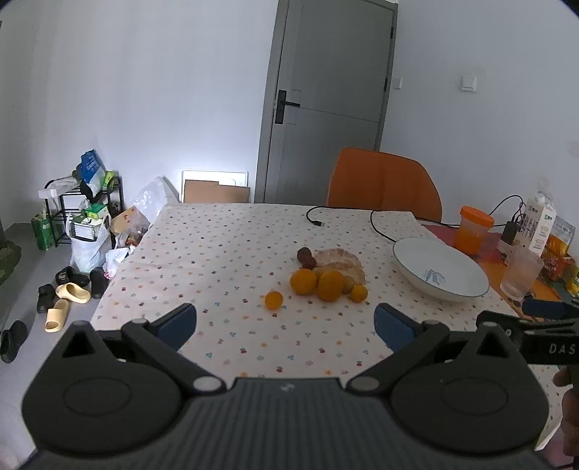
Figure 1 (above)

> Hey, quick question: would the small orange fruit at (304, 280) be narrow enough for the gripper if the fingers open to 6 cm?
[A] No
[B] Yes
B
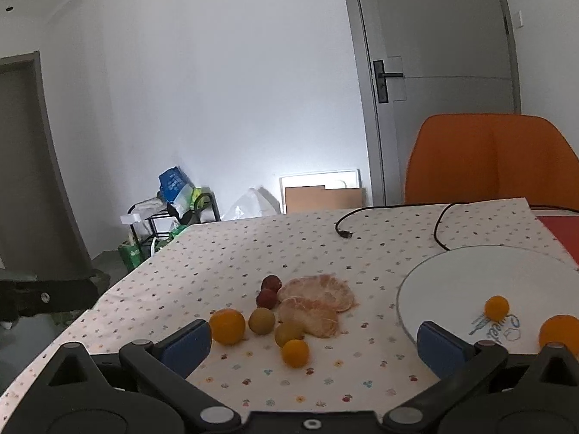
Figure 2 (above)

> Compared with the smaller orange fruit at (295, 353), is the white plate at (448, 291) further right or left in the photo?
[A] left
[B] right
B
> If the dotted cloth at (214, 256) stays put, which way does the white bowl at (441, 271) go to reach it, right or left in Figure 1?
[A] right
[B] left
B
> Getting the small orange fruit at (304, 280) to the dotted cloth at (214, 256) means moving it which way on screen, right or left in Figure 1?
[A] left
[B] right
A
